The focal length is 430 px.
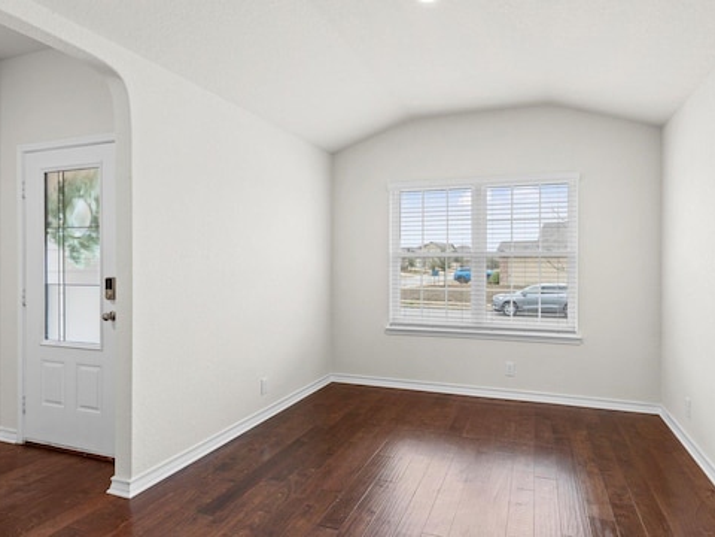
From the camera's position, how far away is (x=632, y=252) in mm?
3614

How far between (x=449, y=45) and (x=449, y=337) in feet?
8.65

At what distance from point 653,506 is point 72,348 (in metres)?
3.75

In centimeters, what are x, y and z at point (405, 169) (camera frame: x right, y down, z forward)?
(51, -102, 445)

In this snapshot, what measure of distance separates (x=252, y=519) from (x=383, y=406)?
1849 millimetres

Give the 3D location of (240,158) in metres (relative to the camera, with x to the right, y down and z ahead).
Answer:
(-0.88, -0.84, 3.42)

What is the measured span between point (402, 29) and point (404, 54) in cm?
32

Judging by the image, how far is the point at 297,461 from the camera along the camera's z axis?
2.90 metres

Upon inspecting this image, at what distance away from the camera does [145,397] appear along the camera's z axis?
2653 mm

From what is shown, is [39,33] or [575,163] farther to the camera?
[575,163]

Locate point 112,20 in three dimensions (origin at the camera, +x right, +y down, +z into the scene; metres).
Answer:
(-1.20, -1.23, 2.28)

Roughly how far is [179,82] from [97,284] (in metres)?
1.46

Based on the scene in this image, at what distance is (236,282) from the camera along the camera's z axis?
341 cm

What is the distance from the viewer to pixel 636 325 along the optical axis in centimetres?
360

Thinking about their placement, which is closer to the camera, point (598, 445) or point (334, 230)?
point (598, 445)

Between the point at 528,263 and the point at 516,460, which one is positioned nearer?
the point at 516,460

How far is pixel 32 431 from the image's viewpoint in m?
3.37

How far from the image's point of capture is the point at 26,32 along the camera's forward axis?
84.1 inches

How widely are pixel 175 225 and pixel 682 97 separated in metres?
3.58

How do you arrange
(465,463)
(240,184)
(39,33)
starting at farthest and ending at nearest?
1. (240,184)
2. (465,463)
3. (39,33)

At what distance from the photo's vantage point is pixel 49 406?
3.29m

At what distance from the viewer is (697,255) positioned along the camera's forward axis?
2687 mm

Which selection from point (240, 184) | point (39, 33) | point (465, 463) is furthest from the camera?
point (240, 184)
